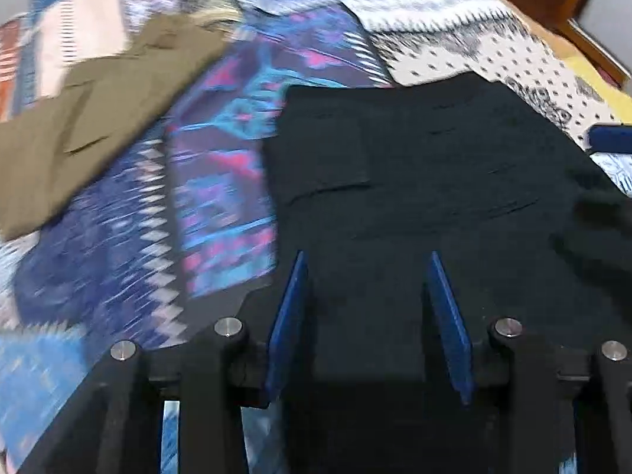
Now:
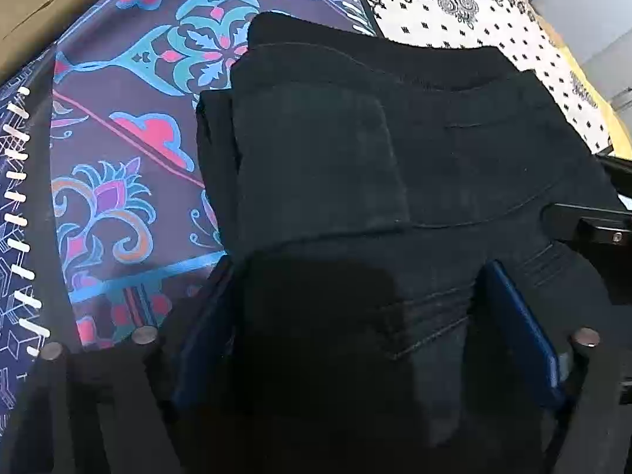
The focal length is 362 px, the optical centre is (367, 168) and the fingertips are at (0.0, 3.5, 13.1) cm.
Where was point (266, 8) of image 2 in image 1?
[305, 78]
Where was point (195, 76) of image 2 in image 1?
[262, 127]
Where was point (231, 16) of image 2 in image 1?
[282, 87]
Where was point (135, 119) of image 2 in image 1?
[227, 154]
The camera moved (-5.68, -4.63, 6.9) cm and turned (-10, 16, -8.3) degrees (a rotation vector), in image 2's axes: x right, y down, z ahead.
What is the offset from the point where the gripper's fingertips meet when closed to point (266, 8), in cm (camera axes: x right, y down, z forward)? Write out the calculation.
In image 1: (305, 78)
Lens distortion: too large to triangulate
Depth by eye ≈ 18.6 cm
Right of the camera ≈ -5.8 cm
Down from the camera ≈ -9.1 cm
Offset = (right, down, depth) − fingertips = (-5.8, -9.1, 18.6) − (0.0, 3.5, 13.1) = (-5.8, -12.6, 5.5) cm
Between the fingers? no
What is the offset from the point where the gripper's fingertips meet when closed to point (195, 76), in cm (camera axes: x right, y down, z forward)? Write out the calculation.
In image 1: (262, 127)
Lens distortion: too large to triangulate
Depth by eye ≈ 15.2 cm
Right of the camera ≈ -8.0 cm
Down from the camera ≈ -4.3 cm
Offset = (right, down, depth) − fingertips = (-8.0, -4.3, 15.2) − (0.0, 3.5, 13.1) = (-8.0, -7.8, 2.1) cm
Between the fingers? no
